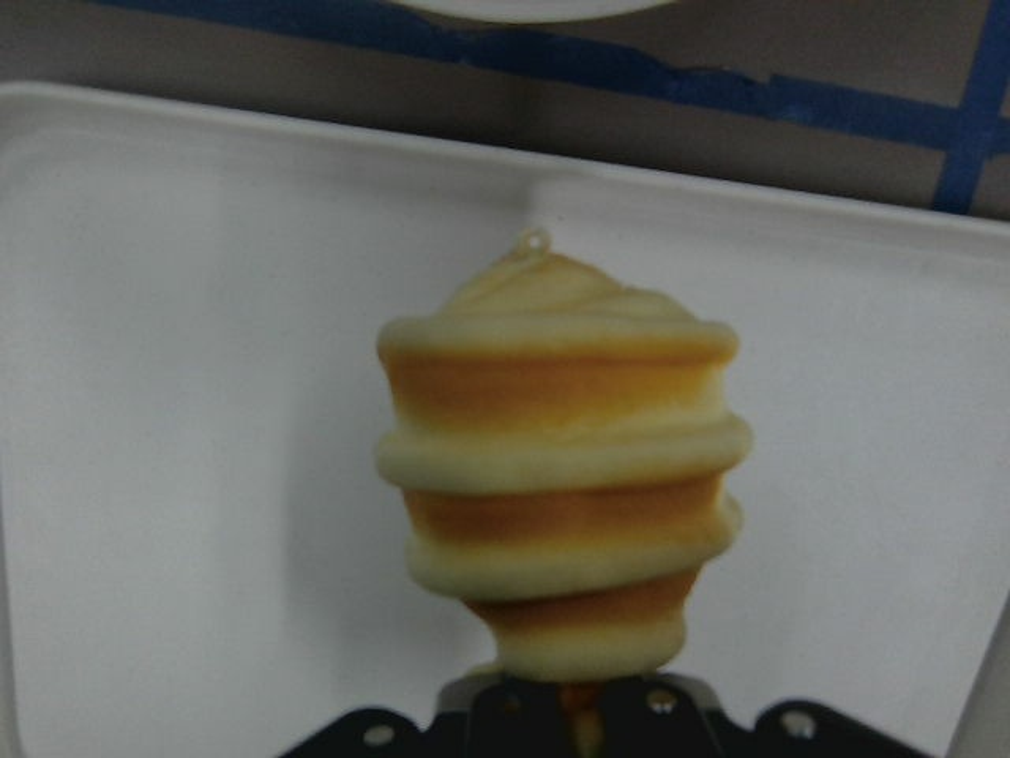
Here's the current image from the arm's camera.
The width of the ridged yellow-orange bread loaf at column 559, row 450 is 6 cm.
